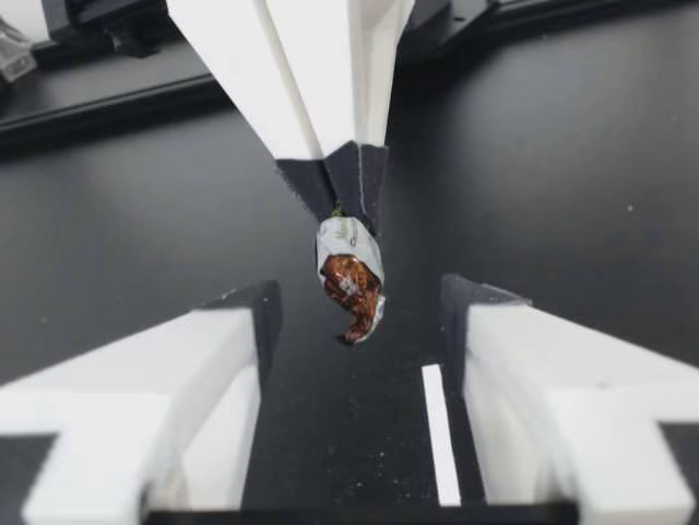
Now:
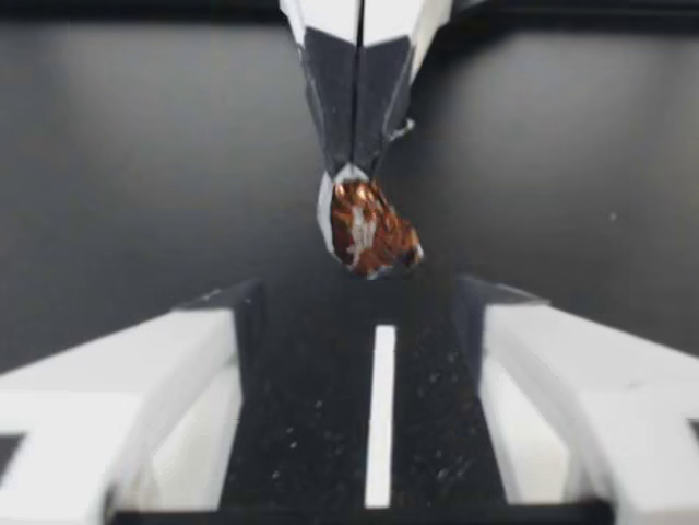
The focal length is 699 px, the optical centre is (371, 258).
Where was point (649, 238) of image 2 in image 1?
[670, 223]
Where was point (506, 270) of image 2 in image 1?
[532, 285]
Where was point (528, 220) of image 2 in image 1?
[545, 230]
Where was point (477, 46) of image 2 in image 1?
[469, 69]
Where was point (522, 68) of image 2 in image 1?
[516, 80]
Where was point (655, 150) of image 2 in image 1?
[662, 132]
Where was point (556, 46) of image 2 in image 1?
[546, 51]
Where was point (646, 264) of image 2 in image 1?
[670, 250]
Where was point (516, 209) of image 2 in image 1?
[532, 222]
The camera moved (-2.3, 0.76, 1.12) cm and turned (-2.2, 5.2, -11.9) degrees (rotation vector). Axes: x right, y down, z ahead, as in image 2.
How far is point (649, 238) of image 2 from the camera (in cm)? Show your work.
Same point in image 1: (670, 223)
Lens distortion: small
Corrected for the turn = (670, 223) rotated by (2.2, -5.2, 11.9) degrees = (602, 252)
Disparity in x = 602 − 649 = -47 px
Pixels from centre = 602 − 371 = 231 px
Depth = (focal length × move right − pixels from centre × move ahead) / disparity = (699 × (-2.3) − 231 × 1.12) / (-47) = (-1607.7 − 258.72) / (-47) = -1866.42 / (-47) = 39.7 cm
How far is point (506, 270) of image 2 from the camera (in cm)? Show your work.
Same point in image 1: (532, 285)
Lens distortion: small
Corrected for the turn = (532, 285) rotated by (2.2, -5.2, 11.9) degrees = (461, 284)
Disparity in x = 461 − 506 = -45 px
Pixels from centre = 461 − 371 = 90 px
Depth = (focal length × move right − pixels from centre × move ahead) / disparity = (699 × (-2.3) − 90 × 1.12) / (-45) = (-1607.7 − 100.8) / (-45) = -1708.5 / (-45) = 38.0 cm
